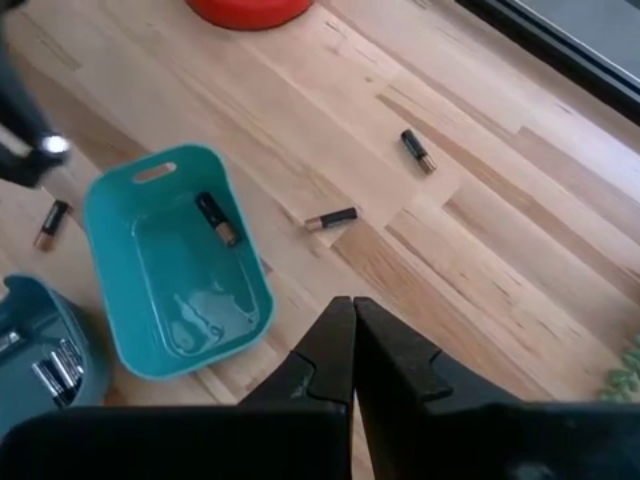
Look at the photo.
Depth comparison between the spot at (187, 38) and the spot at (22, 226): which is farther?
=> the spot at (187, 38)
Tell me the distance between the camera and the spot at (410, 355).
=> about 7.2 centimetres
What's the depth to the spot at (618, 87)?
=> about 38.7 centimetres
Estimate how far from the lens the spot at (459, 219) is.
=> about 36.2 centimetres
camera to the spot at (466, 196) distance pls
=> about 36.8 centimetres
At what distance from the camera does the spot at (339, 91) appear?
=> about 40.1 centimetres
